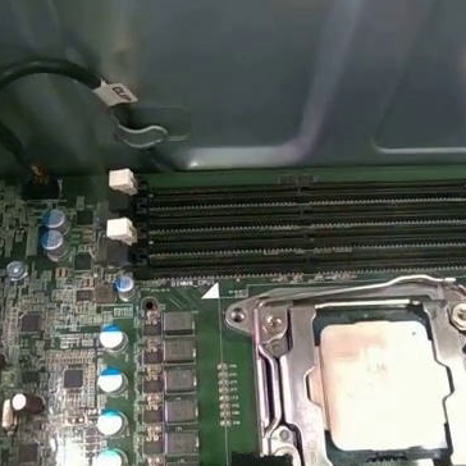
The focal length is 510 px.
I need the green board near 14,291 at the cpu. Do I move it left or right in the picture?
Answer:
right
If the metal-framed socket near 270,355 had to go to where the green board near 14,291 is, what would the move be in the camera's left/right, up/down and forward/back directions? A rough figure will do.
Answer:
0.10 m left, 0.02 m up and 0.01 m forward
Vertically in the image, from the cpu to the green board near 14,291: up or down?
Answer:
up
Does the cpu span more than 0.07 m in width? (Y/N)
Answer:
N
